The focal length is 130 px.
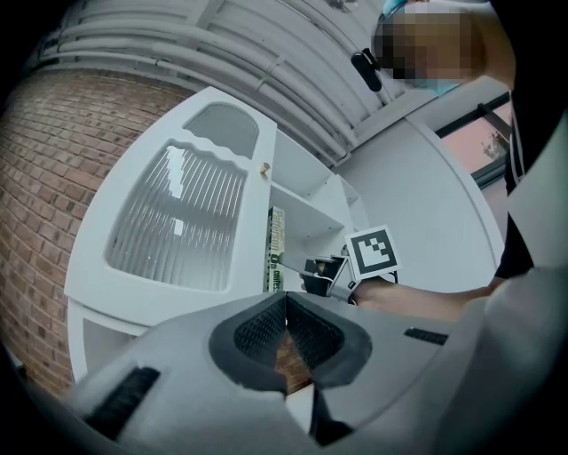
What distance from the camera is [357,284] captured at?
0.158 m

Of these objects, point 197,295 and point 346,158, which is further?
point 346,158

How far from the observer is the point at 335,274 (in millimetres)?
193

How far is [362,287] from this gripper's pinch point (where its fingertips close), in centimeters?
12.5

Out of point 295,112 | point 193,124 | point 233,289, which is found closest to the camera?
point 233,289

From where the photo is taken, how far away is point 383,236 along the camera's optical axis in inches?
6.40

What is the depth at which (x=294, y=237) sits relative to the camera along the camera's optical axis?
64.2cm

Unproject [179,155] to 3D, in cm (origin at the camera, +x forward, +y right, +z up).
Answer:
(20.0, -19.8, 13.5)

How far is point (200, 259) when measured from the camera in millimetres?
174

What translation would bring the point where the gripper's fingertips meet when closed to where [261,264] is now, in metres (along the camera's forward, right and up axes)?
(0.115, -0.047, -0.011)

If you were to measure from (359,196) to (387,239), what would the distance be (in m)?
0.793

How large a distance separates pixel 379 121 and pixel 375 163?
0.511m

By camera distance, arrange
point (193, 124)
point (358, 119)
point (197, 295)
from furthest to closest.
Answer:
point (358, 119)
point (193, 124)
point (197, 295)

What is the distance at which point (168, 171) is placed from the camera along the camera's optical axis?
0.593 feet

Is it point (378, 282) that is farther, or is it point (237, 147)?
point (237, 147)

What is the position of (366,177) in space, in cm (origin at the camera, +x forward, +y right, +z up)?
(115.2, 81.6, 49.0)

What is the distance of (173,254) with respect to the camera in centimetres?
15.5

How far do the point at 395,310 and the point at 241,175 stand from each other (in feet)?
1.184

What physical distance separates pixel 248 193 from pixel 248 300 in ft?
0.707

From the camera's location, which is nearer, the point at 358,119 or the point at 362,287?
the point at 362,287

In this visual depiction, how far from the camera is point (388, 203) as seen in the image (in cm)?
93.1

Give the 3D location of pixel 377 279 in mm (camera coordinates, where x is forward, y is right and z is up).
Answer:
(168, 139, -78)

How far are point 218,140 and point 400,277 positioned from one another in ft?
3.901

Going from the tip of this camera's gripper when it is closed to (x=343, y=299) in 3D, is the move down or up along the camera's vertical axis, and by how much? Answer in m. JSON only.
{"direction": "down", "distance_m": 0.048}

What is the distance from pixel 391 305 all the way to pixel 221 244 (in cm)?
27.0

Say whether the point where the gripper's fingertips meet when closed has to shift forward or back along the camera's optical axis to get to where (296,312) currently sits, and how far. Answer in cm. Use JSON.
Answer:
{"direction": "back", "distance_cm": 2.0}

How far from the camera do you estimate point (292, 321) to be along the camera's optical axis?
9.5cm
